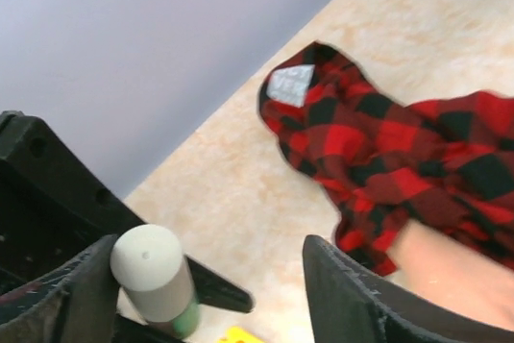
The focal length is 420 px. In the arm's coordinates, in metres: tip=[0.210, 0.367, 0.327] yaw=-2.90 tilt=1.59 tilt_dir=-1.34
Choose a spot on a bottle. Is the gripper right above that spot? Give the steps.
Bottle: at (149, 262)
Going straight down, the gripper lands: below the picture
Error right in the picture ~ -0.012 m
Error up in the picture ~ -0.016 m, ignoring height (the point only appears above the landing spot because of the viewpoint)
Picture right, in the arm's axes = (cos(yaw), sin(yaw)) = (cos(-2.90), sin(-2.90)) = (-0.971, -0.239)
Picture up, in the arm's axes = (-sin(yaw), cos(yaw)) = (0.239, -0.971)
Move = error right * picture right + error up * picture up = -0.012 * (-0.971, -0.239) + (-0.016) * (0.239, -0.971) = (0.008, 0.018) m
Target = tip + move = (0.210, 0.367) + (0.008, 0.018) = (0.218, 0.385) m
Length of the move = sqrt(0.008**2 + 0.018**2) = 0.01970 m
Lined up (within 0.02 m)? 0.01970 < 0.02, so yes
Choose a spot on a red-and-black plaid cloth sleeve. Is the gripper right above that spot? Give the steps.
Red-and-black plaid cloth sleeve: at (469, 163)
Going straight down, the gripper lands: below the picture
Error right in the picture ~ 0.137 m
Error up in the picture ~ 0.173 m
Picture right, in the arm's axes = (cos(yaw), sin(yaw)) = (cos(-2.90), sin(-2.90)) = (-0.971, -0.239)
Picture up, in the arm's axes = (-sin(yaw), cos(yaw)) = (0.239, -0.971)
Move = error right * picture right + error up * picture up = 0.137 * (-0.971, -0.239) + 0.173 * (0.239, -0.971) = (-0.092, -0.201) m
Target = tip + move = (0.210, 0.367) + (-0.092, -0.201) = (0.118, 0.166) m
Length of the move = sqrt((-0.092)**2 + (-0.201)**2) = 0.221 m
Lined up (within 0.02 m)? 0.221 >= 0.02, so no
